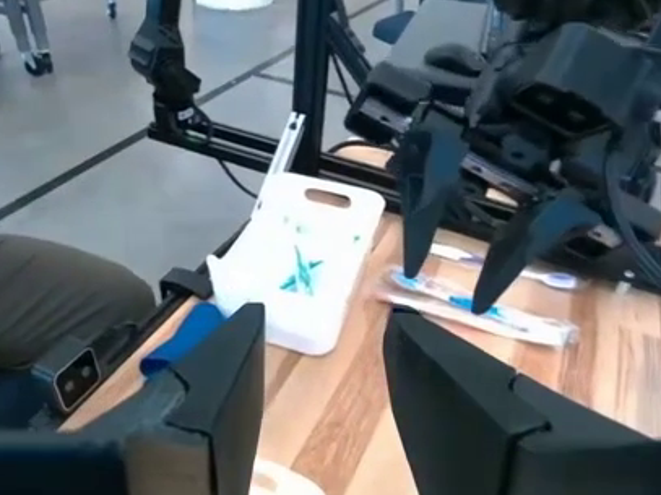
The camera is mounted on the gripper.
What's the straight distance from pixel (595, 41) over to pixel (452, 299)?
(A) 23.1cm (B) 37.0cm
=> B
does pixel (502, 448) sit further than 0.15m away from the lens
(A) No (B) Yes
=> A
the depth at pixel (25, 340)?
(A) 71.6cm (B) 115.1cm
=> A
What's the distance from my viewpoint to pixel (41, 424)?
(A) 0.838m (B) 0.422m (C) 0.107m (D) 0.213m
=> B
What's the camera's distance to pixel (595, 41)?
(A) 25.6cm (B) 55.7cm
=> A
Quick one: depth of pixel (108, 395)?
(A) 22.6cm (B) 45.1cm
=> B
